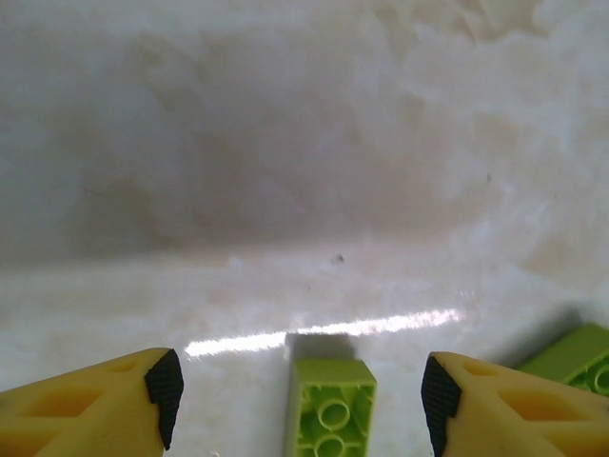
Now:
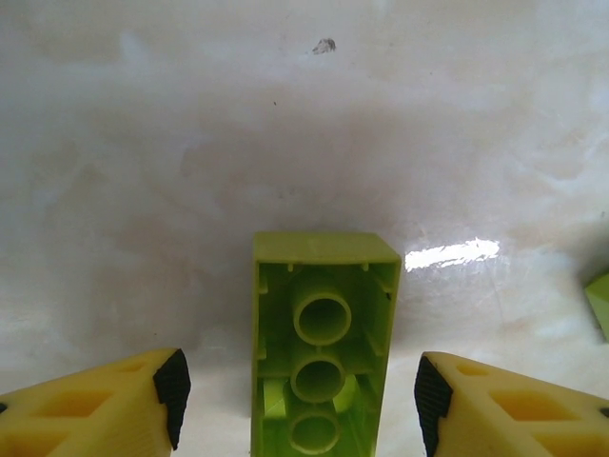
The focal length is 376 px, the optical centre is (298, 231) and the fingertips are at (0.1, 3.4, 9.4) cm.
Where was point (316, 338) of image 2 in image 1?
[329, 424]
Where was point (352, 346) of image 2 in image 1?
[348, 427]
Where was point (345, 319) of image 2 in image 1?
[346, 414]
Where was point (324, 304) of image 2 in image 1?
[334, 406]
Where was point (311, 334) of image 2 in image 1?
[327, 422]
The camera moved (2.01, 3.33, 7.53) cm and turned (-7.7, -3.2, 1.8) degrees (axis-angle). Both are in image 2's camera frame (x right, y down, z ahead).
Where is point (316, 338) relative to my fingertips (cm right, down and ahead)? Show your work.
Same point in image 1: (329, 424)
Lens distortion: small
With the camera's turn undone = (329, 424) rotated by (7.7, 3.2, -1.8) degrees = (353, 364)
Shift in x = 353 - 316 = 37 px
Pixels from centre = 353 - 298 = 55 px
Depth = (focal length * move right - pixels from centre * move ahead) / shift = (376 * 2.01 - 55 * 7.53) / 37 = (755.76 - 414.15) / 37 = 341.61 / 37 = 9.2 cm
Right of the camera = (x - centre x) * depth / focal length = (316 - 298) * 9.2 / 376 = 0.4 cm
Down from the camera = (y - centre y) * depth / focal length = (338 - 231) * 9.2 / 376 = 2.6 cm
From the fingertips = (right, down, depth) - fingertips = (0.4, 2.6, 9.2) - (0.1, 3.4, 9.4) = (0.3, -0.8, -0.2) cm
Would the fingertips close on that exact spot? yes
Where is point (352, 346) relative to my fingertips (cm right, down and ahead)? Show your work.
Same point in image 1: (348, 427)
Lens distortion: small, but the parallax is too slight for a reliable depth
Depth by eye ~ 9.9 cm
Right of the camera = (x - centre x) * depth / focal length = (352 - 298) * 9.9 / 376 = 1.4 cm
Down from the camera = (y - centre y) * depth / focal length = (346 - 231) * 9.9 / 376 = 3.0 cm
From the fingertips = (right, down, depth) - fingertips = (1.4, 3.0, 9.9) - (0.1, 3.4, 9.4) = (1.3, -0.4, 0.5) cm
Would the fingertips close on that exact spot? maybe
